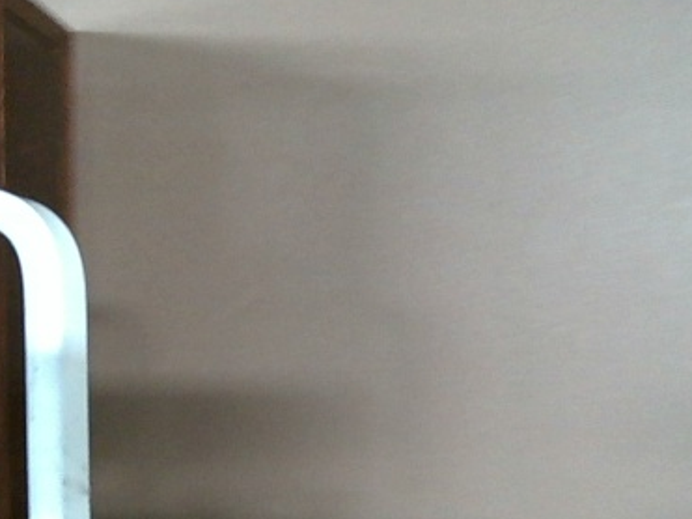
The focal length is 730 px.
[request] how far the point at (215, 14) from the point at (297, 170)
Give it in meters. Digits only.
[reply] 0.072
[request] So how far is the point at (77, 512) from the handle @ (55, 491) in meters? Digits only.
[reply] 0.007
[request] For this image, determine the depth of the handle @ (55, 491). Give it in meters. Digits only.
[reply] 0.128
